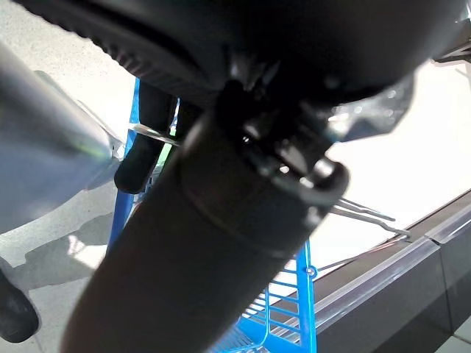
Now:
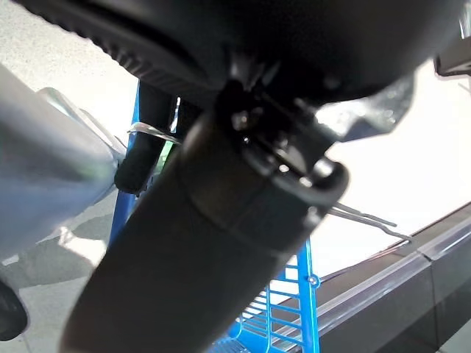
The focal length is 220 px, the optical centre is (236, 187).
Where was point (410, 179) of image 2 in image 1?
[412, 165]
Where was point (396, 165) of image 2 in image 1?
[397, 151]
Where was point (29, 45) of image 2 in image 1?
[28, 50]
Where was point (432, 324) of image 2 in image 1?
[444, 309]
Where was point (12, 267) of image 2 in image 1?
[21, 269]
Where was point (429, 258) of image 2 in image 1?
[437, 242]
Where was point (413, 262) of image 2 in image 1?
[421, 247]
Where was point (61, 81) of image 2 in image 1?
[61, 84]
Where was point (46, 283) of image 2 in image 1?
[56, 283]
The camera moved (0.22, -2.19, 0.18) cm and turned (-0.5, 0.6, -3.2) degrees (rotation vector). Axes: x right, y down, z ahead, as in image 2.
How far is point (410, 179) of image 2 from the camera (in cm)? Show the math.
In image 1: (412, 165)
Lens distortion: small
Corrected for the turn = (412, 165) rotated by (0.5, -0.6, 3.2) degrees = (409, 173)
Shift in y = 173 - 179 = -6 px, too small to triangulate
Estimated depth ~ 80.8 cm
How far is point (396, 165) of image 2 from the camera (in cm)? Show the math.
In image 1: (397, 151)
Lens distortion: small
Corrected for the turn = (397, 151) rotated by (0.5, -0.6, 3.2) degrees = (395, 158)
Shift in y = 158 - 165 = -7 px, too small to triangulate
Estimated depth ~ 77.9 cm
